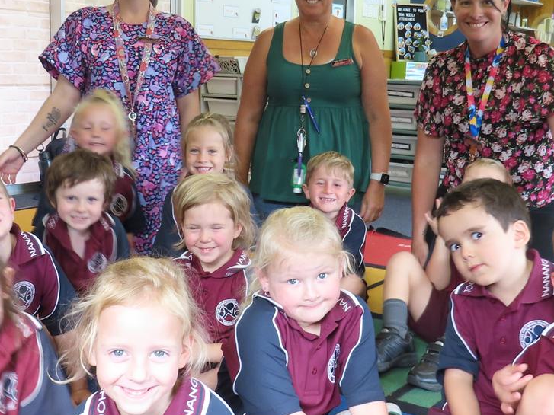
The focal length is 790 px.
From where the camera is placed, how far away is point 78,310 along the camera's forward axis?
5.03 ft

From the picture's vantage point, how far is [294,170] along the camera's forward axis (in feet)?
8.93

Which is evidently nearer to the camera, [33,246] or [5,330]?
[5,330]

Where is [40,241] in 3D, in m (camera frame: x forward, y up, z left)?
(2.23, -0.10, 0.68)

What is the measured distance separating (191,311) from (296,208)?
41cm

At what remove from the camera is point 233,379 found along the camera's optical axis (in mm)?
1711

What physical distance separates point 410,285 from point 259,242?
0.99m

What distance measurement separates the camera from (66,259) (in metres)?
2.41

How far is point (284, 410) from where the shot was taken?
5.12 ft

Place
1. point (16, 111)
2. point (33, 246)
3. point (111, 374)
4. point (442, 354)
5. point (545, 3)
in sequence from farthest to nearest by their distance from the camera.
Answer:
1. point (545, 3)
2. point (16, 111)
3. point (33, 246)
4. point (442, 354)
5. point (111, 374)

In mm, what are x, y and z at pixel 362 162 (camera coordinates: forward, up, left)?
(2777, 159, -299)

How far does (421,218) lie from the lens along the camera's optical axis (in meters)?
2.67

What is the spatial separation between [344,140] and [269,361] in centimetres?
127

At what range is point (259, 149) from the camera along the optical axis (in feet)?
9.24

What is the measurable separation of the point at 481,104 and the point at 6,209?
4.75ft

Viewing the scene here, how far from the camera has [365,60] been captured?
8.71 feet

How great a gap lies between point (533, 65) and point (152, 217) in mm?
1348

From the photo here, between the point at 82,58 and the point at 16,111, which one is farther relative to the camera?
the point at 16,111

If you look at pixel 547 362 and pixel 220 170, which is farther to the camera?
pixel 220 170

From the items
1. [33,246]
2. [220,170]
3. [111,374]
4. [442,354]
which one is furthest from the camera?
[220,170]

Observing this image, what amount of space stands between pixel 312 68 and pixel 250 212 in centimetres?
64

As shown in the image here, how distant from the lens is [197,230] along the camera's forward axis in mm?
2094

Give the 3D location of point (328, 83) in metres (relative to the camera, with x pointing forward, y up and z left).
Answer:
(2.66, 0.42, -0.17)
